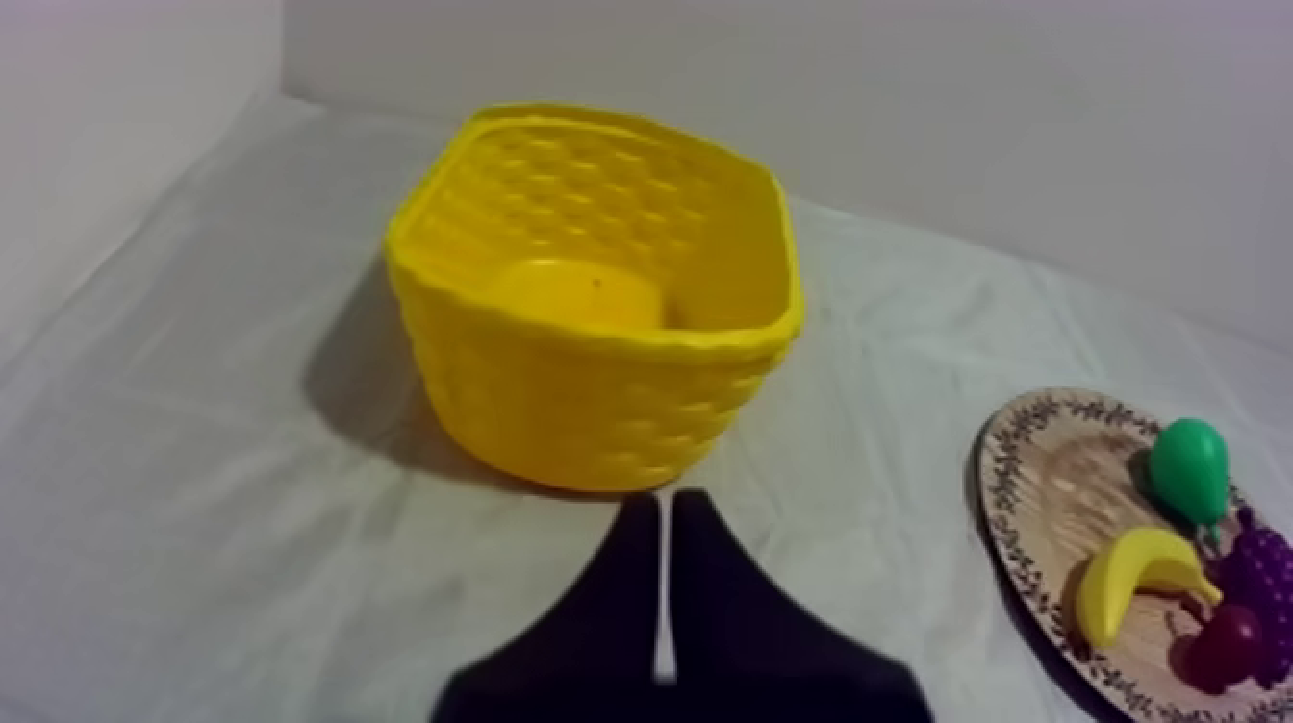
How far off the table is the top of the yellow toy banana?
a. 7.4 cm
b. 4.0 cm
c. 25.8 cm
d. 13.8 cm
b
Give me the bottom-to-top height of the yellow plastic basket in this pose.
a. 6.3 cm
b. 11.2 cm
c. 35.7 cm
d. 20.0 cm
b
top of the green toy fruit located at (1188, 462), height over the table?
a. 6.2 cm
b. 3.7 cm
a
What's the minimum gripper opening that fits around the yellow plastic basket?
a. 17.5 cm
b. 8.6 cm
a
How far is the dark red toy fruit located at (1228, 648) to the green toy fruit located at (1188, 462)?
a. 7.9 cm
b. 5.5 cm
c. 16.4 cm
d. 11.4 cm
c
